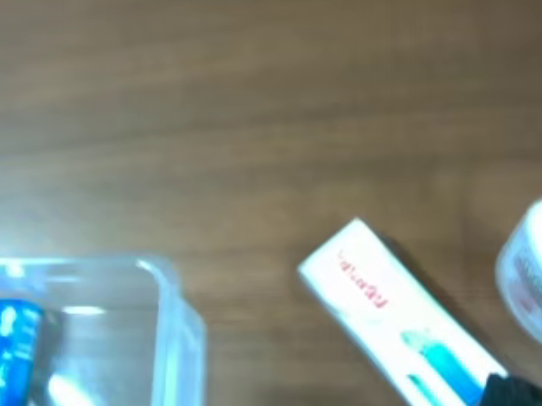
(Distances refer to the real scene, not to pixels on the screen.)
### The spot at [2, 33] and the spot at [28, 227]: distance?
~21.1 cm

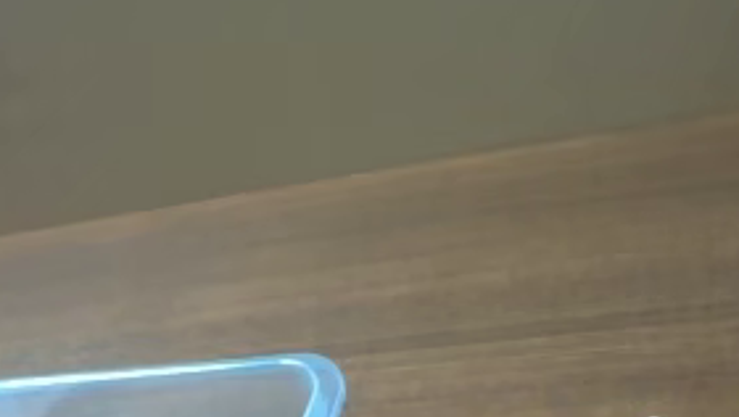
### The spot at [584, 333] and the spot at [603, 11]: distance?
~25.3 cm

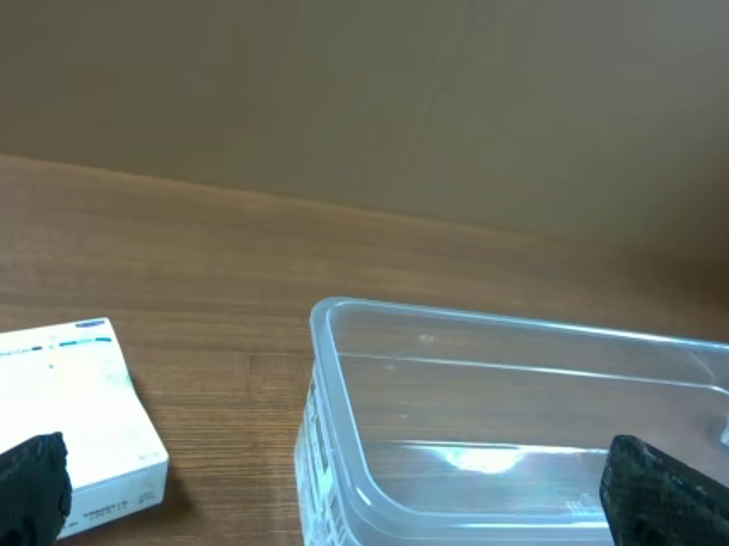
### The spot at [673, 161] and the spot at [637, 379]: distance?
~48.8 cm

